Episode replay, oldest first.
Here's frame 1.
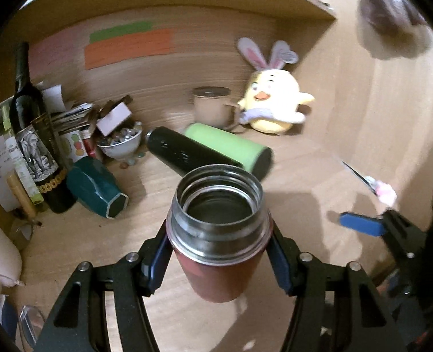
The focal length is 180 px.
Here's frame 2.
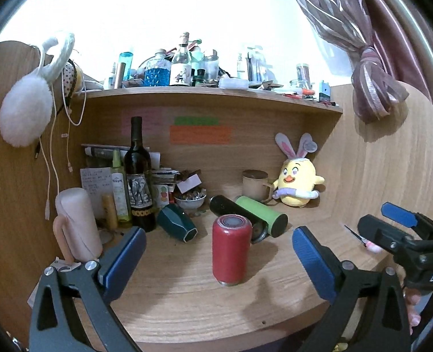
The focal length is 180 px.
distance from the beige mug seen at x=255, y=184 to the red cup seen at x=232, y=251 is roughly 36.3cm
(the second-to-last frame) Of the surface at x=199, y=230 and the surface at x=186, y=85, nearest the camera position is the surface at x=199, y=230.
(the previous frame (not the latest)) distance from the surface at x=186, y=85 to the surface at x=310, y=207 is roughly 38.9cm
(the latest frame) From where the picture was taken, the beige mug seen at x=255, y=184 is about 57.8cm away.
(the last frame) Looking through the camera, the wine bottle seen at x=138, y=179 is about 39.0cm away.
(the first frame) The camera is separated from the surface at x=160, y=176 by 30.4cm.
